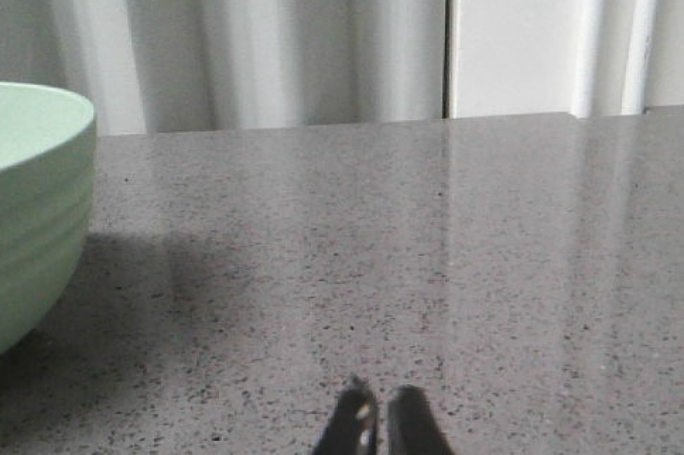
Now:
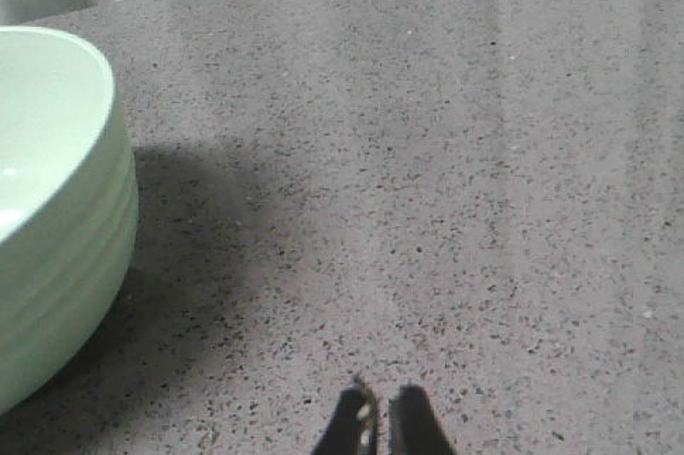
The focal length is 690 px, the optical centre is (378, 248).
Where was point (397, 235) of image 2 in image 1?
[333, 315]
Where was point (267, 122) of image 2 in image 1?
[224, 226]
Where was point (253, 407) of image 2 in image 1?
[157, 440]
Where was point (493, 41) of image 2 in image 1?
[440, 193]
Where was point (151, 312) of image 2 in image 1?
[70, 356]
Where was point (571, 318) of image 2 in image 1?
[492, 390]
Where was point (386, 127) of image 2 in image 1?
[335, 240]
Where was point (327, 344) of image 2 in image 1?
[246, 393]
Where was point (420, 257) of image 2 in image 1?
[352, 334]
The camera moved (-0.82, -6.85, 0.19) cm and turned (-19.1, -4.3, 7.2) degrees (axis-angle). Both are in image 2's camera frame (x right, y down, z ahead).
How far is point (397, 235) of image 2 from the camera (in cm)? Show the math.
In image 1: (333, 315)
Lens distortion: small
Corrected for the turn = (333, 315) rotated by (19.1, 4.3, -7.2) degrees = (379, 84)
Parallax in y = 84 − 235 = -151 px
Pixels from centre = 84 − 248 = -164 px
Depth = (focal length × move down − pixels from centre × move ahead) / parallax = (690 × (-6.85) − (-164) × 0.19) / (-151) = (-4726.5 − (-31.16)) / (-151) = -4695.34 / (-151) = 31.1 cm
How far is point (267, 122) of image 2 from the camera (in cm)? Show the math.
In image 1: (224, 226)
Lens distortion: small
Corrected for the turn = (224, 226) rotated by (19.1, 4.3, -7.2) degrees = (253, 5)
Parallax in y = 5 − 122 = -117 px
Pixels from centre = 5 − 248 = -243 px
Depth = (focal length × move down − pixels from centre × move ahead) / parallax = (690 × (-6.85) − (-243) × 0.19) / (-117) = (-4726.5 − (-46.17)) / (-117) = -4680.33 / (-117) = 40.0 cm
